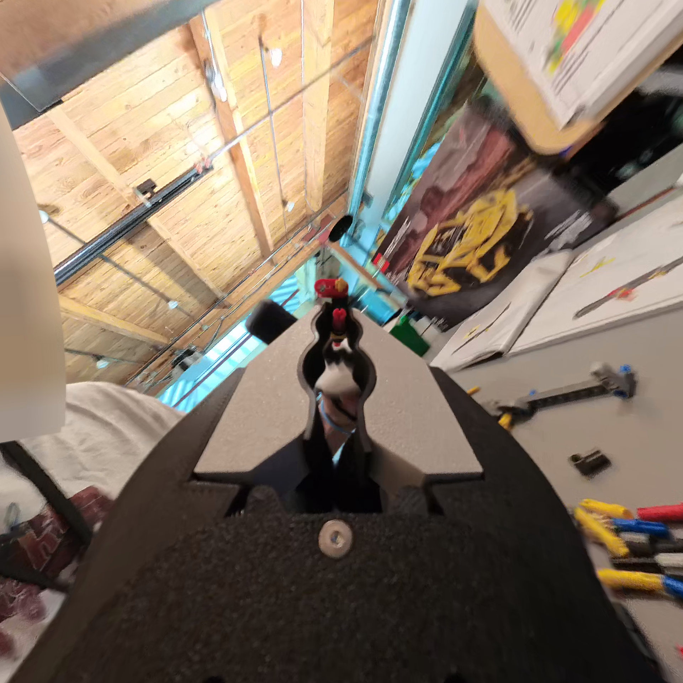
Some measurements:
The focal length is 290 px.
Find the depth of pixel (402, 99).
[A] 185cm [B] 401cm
B

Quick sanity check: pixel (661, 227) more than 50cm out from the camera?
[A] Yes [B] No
B

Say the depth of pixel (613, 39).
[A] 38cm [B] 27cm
B

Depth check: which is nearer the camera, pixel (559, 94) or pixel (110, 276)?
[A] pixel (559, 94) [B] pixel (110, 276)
A

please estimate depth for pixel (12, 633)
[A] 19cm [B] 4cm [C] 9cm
A

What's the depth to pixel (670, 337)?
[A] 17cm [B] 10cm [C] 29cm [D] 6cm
A

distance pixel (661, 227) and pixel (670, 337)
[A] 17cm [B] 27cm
A

